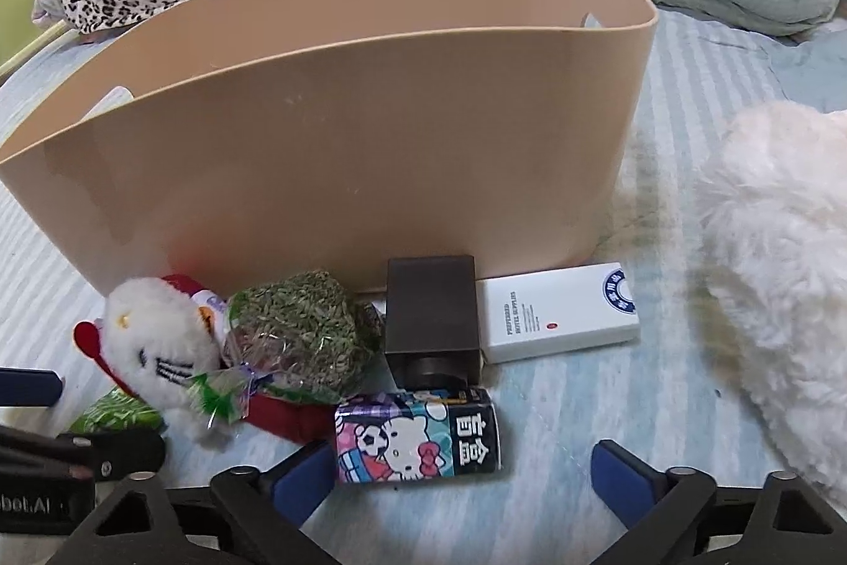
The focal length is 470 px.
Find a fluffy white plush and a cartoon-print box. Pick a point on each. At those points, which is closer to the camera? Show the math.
Fluffy white plush: pixel (845, 300), depth ≈ 10.0 cm
Cartoon-print box: pixel (419, 444), depth ≈ 14.0 cm
Comparison: 10.0 < 14.0
Answer: fluffy white plush
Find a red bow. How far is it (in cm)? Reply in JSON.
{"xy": [87, 339], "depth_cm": 14.6}
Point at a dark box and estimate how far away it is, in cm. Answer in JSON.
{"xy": [432, 315], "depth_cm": 15.7}
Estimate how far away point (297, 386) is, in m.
0.139
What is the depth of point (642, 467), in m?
0.108
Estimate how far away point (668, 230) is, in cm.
20.9
